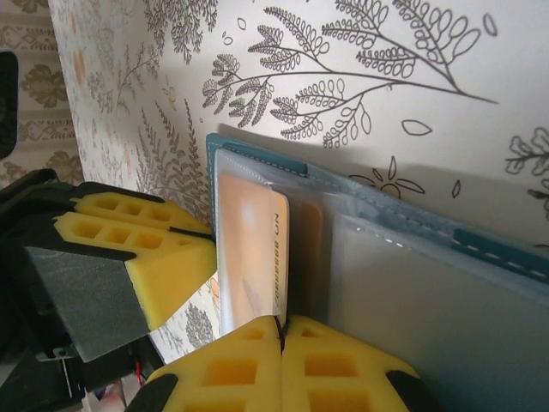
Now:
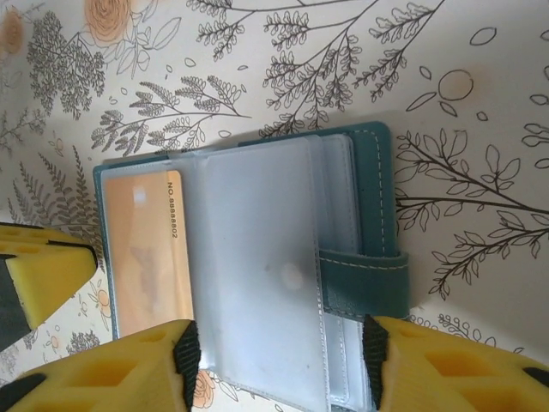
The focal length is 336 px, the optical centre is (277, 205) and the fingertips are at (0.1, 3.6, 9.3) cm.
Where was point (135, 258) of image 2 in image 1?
[246, 294]
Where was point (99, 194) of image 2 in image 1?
[212, 179]
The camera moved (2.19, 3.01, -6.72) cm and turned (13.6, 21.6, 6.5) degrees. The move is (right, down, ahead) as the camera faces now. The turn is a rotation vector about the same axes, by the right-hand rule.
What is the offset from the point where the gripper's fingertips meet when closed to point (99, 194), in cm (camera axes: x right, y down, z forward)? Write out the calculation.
Match in image 1: (212, 179)
Lens distortion: small
Without the rotation = (212, 179) rotated by (-13.6, -21.6, -6.5) degrees = (62, 280)
Shift in y = 280 − 194 = 86 px
Pixels from centre = 280 − 205 = 75 px
Depth = (focal length × move down − pixels from centre × move ahead) ÷ shift = (336 × 3.01 − 75 × (-6.72)) ÷ 86 = (1011.36 − (-504)) ÷ 86 = 1515.36 ÷ 86 = 17.6 cm
Right of the camera = (x − centre x) × depth ÷ focal length = (99 − 277) × 17.6 ÷ 336 = -9.3 cm
Down from the camera = (y − centre y) × depth ÷ focal length = (194 − 205) × 17.6 ÷ 336 = -0.6 cm
From the fingertips = (right, down, depth) − fingertips = (-9.3, -0.6, 17.6) − (0.1, 3.6, 9.3) = (-9.4, -4.2, 8.3) cm
If I closed now, would that point be between the fingertips? no
